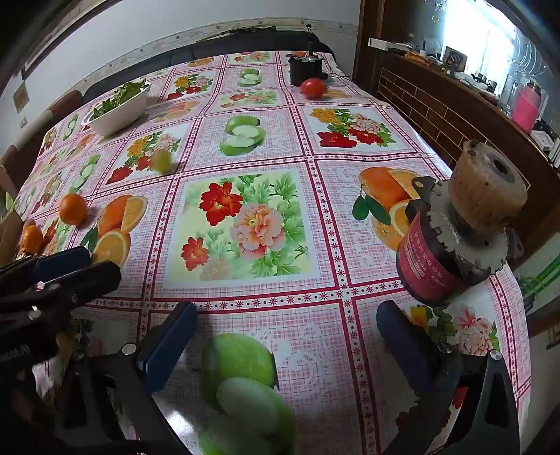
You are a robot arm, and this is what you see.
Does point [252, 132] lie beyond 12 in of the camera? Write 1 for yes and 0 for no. 0
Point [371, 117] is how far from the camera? 230 mm
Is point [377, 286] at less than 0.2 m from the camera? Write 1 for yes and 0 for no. 1
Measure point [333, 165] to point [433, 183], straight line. 101 mm
